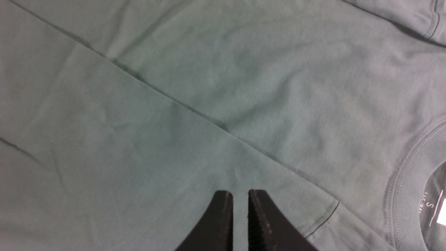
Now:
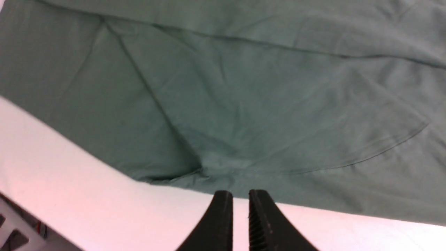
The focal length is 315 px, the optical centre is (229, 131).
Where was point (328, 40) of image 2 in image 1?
[196, 110]
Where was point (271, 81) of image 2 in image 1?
[130, 178]
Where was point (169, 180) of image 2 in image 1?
out of view
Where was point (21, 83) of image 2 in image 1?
out of view
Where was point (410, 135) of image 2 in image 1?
[317, 224]
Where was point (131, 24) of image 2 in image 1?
out of view
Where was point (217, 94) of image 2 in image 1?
[55, 208]
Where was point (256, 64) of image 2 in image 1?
[104, 156]
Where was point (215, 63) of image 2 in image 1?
[46, 163]
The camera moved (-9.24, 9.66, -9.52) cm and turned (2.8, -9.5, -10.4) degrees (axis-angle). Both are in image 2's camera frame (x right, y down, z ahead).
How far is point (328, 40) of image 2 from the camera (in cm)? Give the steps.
In image 1: (196, 110)
Lens distortion: small
With the camera's turn undone = (196, 110) rotated by (-2.8, 9.5, 10.4) degrees = (251, 125)
Parallax in y = 125 - 40 = 85 px
Pixels from centre = 125 - 131 = -6 px
Depth = (focal length × move down - pixels from centre × move ahead) / parallax = (315 × 9.66 - (-6) × (-9.52)) / 85 = (3042.9 - 57.12) / 85 = 2985.78 / 85 = 35.1 cm
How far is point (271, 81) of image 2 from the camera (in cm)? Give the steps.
In image 1: (130, 178)
Lens distortion: small
With the camera's turn undone = (130, 178) rotated by (-2.8, 9.5, 10.4) degrees = (176, 178)
Parallax in y = 178 - 81 = 97 px
Pixels from centre = 178 - 131 = 47 px
Depth = (focal length × move down - pixels from centre × move ahead) / parallax = (315 × 9.66 - 47 × (-9.52)) / 97 = (3042.9 - (-447.44)) / 97 = 3490.34 / 97 = 36.0 cm
